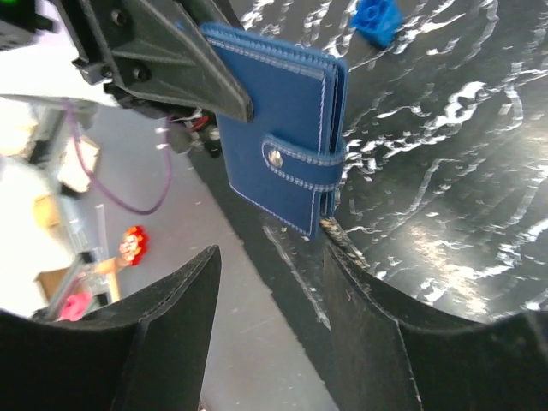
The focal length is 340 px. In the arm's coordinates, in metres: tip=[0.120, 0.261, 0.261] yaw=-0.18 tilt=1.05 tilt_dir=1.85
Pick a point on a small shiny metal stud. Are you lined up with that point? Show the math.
Small shiny metal stud: at (275, 156)
Spot straight below the gripper: (420, 233)
Offset right in the picture ≈ -0.011 m
Offset up in the picture ≈ 0.047 m
Picture right, in the arm's axes = (cos(yaw), sin(yaw)) = (cos(-0.18), sin(-0.18)) = (0.984, -0.179)
Picture up, in the arm's axes = (-sin(yaw), cos(yaw)) = (0.179, 0.984)
Move = offset right × picture right + offset up × picture up = -0.011 × (0.984, -0.179) + 0.047 × (0.179, 0.984) = (-0.002, 0.048) m
Goal = tip + move = (0.120, 0.261) + (-0.002, 0.048) = (0.118, 0.309) m
Distance to move = √((-0.002)² + 0.048²) = 0.048 m
Lined up (within 0.02 m)? 0.048 ≥ 0.02, so no
